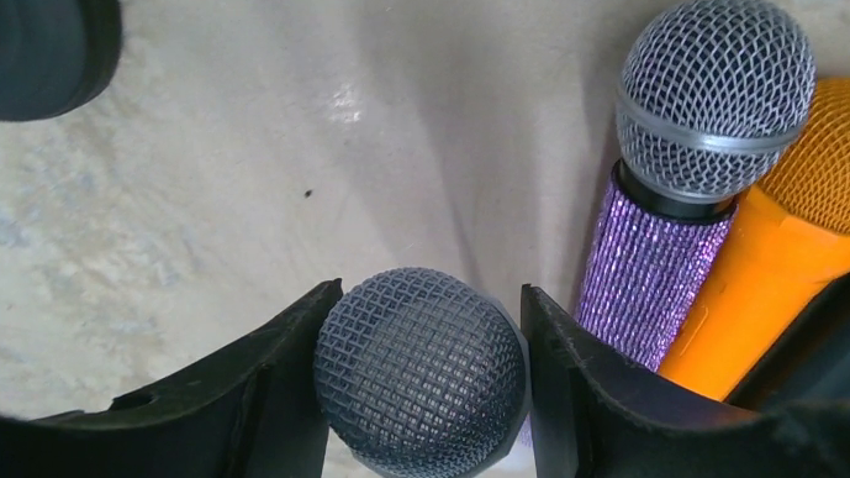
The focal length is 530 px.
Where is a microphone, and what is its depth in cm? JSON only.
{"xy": [420, 374], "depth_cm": 10.5}
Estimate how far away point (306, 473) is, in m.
0.108
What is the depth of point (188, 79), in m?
0.194
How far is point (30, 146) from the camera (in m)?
0.223
